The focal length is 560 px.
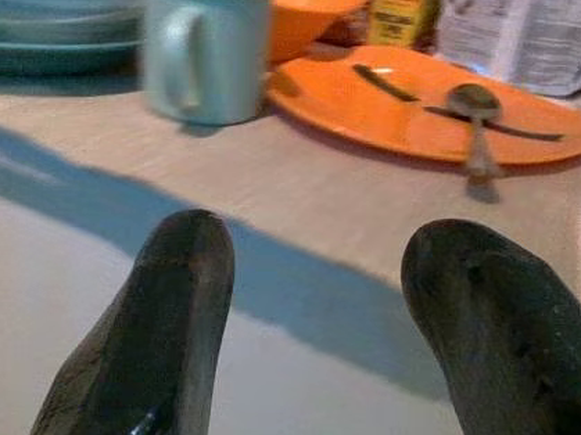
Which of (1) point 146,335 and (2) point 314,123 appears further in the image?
(2) point 314,123

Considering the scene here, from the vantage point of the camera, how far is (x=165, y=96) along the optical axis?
0.328 metres

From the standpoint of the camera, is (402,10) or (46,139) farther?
(402,10)

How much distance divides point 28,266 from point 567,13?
478 mm

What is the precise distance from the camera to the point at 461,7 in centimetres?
50.7

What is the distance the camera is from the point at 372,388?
299mm

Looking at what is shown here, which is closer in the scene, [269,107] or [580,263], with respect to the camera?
[580,263]

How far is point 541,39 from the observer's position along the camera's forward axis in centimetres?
49.1

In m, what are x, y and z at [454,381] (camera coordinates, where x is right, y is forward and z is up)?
(0.025, 0.087, -0.025)

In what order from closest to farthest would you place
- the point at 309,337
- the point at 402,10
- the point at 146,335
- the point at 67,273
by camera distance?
the point at 146,335 < the point at 309,337 < the point at 67,273 < the point at 402,10

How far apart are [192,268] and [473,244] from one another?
1.67 inches

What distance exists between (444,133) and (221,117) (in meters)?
0.143

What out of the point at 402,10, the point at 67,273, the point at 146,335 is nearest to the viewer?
the point at 146,335

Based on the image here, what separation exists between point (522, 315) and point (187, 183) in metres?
0.221

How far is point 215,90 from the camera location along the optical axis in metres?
0.324

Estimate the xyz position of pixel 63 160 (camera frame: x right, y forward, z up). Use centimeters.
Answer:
(-11.8, 28.8, 3.0)

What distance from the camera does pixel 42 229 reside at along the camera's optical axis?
37.4 cm

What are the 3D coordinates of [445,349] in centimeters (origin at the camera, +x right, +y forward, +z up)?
(2.4, 8.9, -2.1)

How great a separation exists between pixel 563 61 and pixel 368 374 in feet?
1.153

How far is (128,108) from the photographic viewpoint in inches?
13.55

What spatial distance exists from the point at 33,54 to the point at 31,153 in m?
0.077

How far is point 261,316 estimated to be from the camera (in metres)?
0.316

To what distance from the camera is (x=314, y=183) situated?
0.288 m
